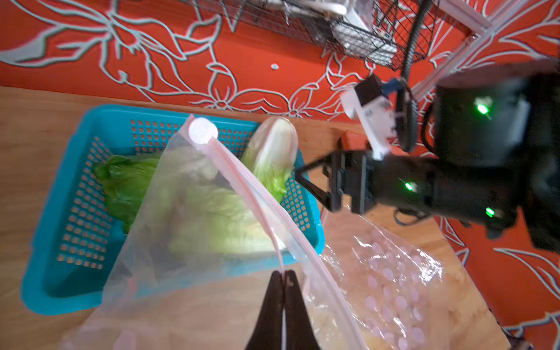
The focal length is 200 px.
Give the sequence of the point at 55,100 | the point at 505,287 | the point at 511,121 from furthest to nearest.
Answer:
the point at 505,287 > the point at 55,100 > the point at 511,121

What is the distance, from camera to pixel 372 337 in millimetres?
379

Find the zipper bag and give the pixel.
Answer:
(194, 187)

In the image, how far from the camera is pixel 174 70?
436 millimetres

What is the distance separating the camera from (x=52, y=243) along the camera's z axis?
0.20 meters

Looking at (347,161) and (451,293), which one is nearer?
(347,161)

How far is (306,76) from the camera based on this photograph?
1.823 ft

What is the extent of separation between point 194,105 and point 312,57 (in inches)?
13.05

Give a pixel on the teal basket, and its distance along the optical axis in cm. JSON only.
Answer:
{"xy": [60, 212], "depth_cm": 21.4}

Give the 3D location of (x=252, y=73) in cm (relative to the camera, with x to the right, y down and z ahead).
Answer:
(-7.8, -22.9, 49.8)

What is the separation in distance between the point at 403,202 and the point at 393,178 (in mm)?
25

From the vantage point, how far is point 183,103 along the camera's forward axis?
0.50 metres

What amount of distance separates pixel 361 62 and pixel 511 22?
41.1cm

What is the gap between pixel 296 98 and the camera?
1.991 ft

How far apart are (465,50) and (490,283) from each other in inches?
26.55

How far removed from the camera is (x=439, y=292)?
1.629ft

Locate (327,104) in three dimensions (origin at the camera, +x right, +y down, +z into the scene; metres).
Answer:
(0.150, -0.206, 0.668)

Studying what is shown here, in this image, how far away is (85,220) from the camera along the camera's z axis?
24.4cm

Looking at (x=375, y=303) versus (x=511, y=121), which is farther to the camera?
(x=375, y=303)
